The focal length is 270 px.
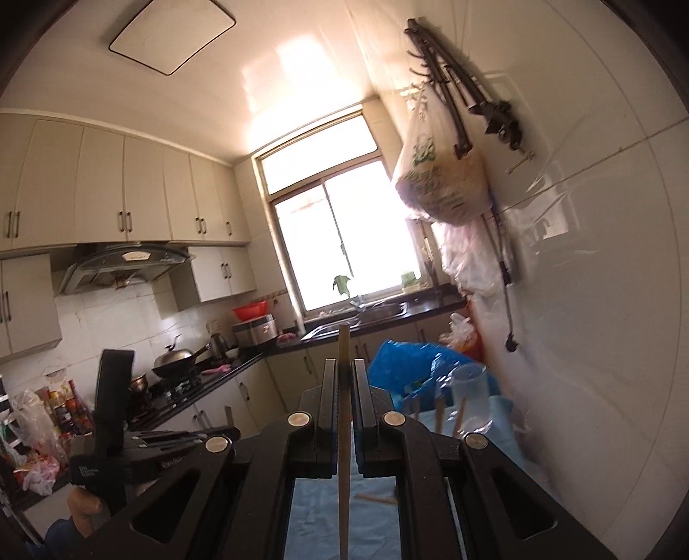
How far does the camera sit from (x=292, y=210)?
91.55 inches

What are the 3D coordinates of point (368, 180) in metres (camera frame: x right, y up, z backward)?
(0.247, 1.006, -2.080)

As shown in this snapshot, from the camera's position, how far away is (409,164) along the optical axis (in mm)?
545

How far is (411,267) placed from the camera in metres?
2.083

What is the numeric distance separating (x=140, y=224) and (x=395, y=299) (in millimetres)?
1885

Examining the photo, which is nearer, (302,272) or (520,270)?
(520,270)

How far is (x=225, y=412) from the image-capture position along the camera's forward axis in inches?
52.08

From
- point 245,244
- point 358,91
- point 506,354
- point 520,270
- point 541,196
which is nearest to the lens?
point 541,196

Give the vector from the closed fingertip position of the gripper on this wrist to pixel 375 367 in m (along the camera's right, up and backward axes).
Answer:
(0.127, -0.208, -0.785)

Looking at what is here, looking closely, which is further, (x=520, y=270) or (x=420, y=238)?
(x=420, y=238)

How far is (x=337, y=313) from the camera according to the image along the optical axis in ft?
7.360

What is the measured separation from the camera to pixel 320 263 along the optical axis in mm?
2327

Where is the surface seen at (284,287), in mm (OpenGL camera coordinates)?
(-491, 97, -2321)

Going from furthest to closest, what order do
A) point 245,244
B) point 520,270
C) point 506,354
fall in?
point 245,244
point 506,354
point 520,270

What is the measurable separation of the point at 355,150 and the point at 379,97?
0.582m

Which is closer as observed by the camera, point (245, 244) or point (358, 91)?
point (358, 91)

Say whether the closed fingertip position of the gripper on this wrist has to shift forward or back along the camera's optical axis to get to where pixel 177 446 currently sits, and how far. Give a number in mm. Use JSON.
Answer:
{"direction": "forward", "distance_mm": 21}

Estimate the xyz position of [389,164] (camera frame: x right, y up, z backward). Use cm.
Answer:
(41.0, 110.4, -195.6)

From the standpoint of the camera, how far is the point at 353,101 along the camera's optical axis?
188.8cm

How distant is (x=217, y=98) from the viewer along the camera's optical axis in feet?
4.246

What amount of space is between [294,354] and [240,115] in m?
1.882

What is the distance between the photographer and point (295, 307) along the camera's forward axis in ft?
7.202

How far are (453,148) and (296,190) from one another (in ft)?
6.639

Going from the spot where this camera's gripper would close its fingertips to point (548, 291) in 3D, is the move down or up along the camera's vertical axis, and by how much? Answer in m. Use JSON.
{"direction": "up", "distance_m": 0.050}

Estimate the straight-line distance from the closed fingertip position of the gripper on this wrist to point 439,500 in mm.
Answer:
90

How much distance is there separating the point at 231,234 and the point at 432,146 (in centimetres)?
198.1

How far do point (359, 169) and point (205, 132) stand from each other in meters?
1.352
